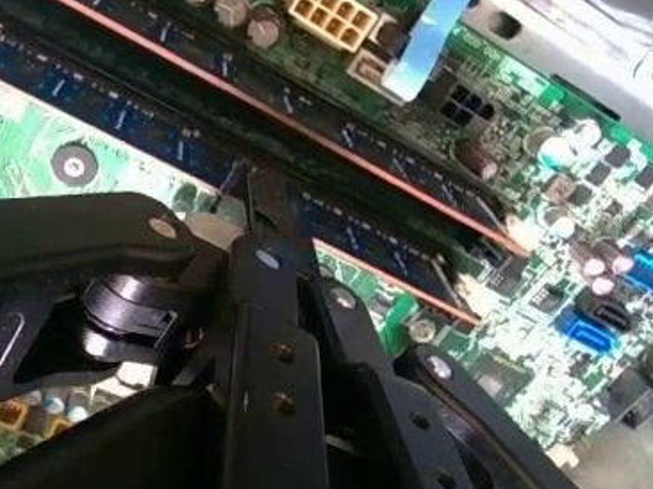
**Question:** How much farther than the surface at (59, 375) is the surface at (368, 265) from the camera in cm? Answer in JSON.
**Answer:** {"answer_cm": 7.4}

**Question:** How far off is the surface at (368, 265) from the surface at (59, 375) in cm? Answer in JSON.
**Answer:** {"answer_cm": 8.9}

**Question:** What's the distance from my viewpoint to the surface at (13, 389) in cm? Answer in JSON.
**Answer:** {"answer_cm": 9.2}

**Question:** Range to the surface at (156, 441) in cm? Answer in JSON.
**Answer:** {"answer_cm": 7.6}

